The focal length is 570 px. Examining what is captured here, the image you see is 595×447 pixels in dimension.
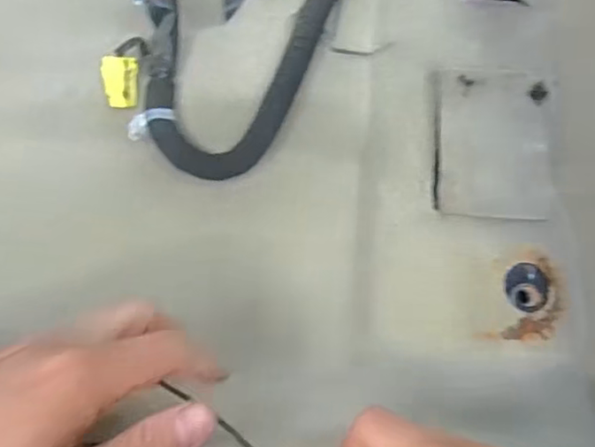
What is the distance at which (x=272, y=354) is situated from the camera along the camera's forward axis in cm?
40.8

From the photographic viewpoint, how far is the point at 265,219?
42.8 cm

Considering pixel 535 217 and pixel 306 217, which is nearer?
pixel 535 217

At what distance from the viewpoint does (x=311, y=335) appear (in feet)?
1.32

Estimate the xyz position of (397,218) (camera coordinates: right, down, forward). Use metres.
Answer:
(0.066, -0.003, 0.369)

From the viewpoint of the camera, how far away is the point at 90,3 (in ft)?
1.71

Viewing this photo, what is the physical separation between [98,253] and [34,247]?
50 mm

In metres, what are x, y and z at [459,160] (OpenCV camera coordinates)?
(0.102, -0.039, 0.345)

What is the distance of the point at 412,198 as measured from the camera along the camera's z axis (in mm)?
365

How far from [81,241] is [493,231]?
29.8 centimetres

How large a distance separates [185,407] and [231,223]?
18.5 centimetres

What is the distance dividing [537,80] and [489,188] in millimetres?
89

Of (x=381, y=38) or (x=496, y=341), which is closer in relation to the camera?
(x=496, y=341)

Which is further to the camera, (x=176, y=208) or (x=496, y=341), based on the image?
(x=176, y=208)

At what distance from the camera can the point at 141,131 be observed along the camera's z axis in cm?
44.0

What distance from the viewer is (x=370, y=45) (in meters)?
0.41

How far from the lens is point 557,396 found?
1.046 ft

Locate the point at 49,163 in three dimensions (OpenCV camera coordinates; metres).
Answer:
(-0.188, -0.049, 0.479)

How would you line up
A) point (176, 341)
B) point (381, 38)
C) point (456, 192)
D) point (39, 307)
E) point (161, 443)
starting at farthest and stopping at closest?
point (39, 307), point (381, 38), point (456, 192), point (176, 341), point (161, 443)

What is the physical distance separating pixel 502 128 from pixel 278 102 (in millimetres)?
160

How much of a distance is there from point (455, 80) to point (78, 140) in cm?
29.8

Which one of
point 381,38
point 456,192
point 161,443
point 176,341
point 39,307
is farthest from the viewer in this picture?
point 39,307

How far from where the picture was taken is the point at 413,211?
0.36m
